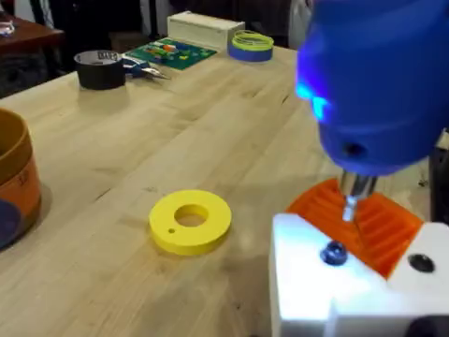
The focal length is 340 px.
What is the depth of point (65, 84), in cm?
64.6
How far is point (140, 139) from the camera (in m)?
0.52
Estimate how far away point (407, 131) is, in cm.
8.4
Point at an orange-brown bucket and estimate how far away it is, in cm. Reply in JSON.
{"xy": [1, 185], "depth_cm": 29.9}
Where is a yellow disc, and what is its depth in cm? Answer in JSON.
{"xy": [181, 240], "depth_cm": 34.6}
